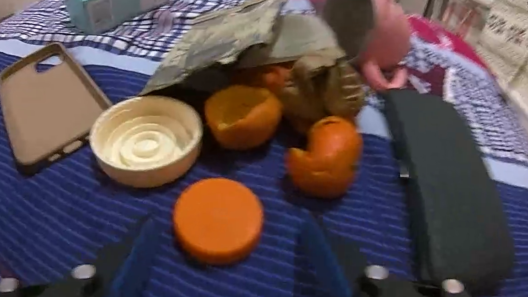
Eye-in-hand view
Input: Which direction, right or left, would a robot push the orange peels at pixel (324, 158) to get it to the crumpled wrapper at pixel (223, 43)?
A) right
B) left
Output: B
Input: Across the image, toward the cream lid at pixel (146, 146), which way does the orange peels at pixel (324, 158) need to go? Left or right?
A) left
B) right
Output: A
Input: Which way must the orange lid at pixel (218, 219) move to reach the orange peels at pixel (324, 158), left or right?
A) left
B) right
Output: B
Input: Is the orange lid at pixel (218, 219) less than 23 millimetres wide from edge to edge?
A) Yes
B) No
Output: B
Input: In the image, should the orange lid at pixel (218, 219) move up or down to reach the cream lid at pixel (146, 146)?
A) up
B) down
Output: A
